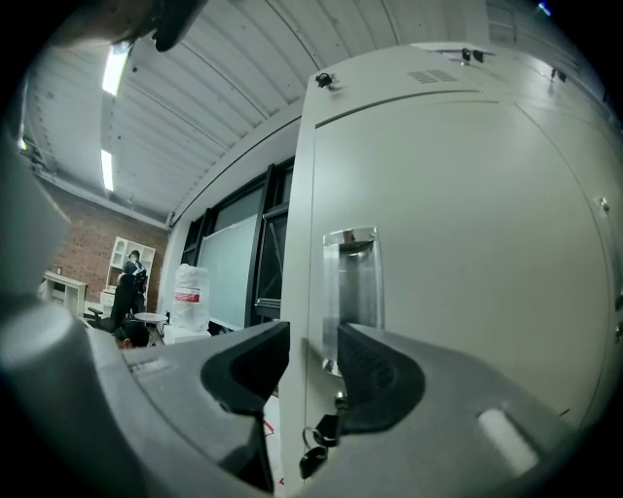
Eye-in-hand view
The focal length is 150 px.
> Camera-to-surface at 192,197 range?
approx. 217.9 cm
> Determine whether the surface at 346,276 is located at a distance greater than 20 cm from the camera.
no
> I'm wondering how far the recessed handle seen at 353,281 is from the surface at 271,300.
approx. 106.0 cm
> How far away does the recessed handle seen at 353,281 sit from the point where this was shot?
approx. 10.3 cm
> which of the surface at 327,291 and the surface at 271,151 does the camera see from farther away
the surface at 271,151
> Given 46 cm, is the surface at 271,300 nearer the camera than that?
no
> Guess how far the surface at 311,322 is from the lens.
approx. 11.0 cm
> Does the surface at 309,241 fall at a range of less than 6 cm from the camera?
no
